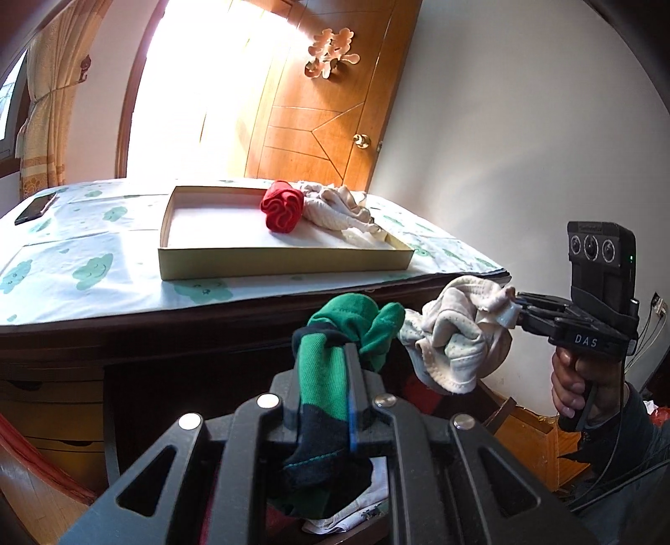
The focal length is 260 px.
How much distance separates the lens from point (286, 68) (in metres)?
0.973

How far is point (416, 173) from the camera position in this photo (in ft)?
3.212

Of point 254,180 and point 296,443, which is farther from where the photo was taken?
point 254,180

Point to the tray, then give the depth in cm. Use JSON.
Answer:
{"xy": [284, 261], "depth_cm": 24.3}

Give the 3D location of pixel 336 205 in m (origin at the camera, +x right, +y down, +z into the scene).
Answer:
(0.012, -0.122, 0.370)

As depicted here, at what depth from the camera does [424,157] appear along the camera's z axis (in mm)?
937

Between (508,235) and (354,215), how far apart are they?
2.878 ft

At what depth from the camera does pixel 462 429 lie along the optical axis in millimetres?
62

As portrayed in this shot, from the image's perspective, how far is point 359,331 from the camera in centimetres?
13.7

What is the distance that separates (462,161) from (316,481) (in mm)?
1142

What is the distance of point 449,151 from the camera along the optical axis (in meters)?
0.878

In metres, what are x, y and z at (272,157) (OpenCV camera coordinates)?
(-0.295, -0.683, 1.209)

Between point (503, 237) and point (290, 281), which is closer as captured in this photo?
point (290, 281)

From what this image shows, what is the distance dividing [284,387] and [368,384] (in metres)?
0.032

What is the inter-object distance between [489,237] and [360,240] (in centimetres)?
83.2

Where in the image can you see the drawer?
(59, 422)

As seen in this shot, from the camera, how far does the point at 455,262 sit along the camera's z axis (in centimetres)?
43.7

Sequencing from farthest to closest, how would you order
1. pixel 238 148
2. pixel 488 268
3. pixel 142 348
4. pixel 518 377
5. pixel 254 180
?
pixel 238 148, pixel 518 377, pixel 254 180, pixel 488 268, pixel 142 348

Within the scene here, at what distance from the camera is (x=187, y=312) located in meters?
0.164
